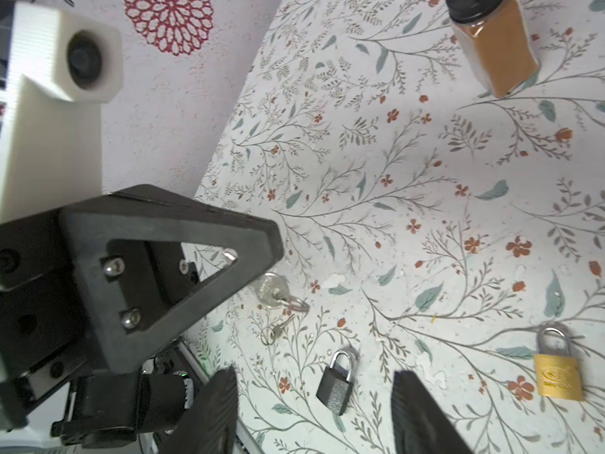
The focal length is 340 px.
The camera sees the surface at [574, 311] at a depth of 9.1 inches.
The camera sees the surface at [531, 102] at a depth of 11.2 inches.
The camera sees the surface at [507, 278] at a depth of 10.4 inches.
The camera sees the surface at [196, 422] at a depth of 3.0 inches.
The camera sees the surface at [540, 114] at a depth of 10.9 inches.
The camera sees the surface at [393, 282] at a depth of 13.0 inches.
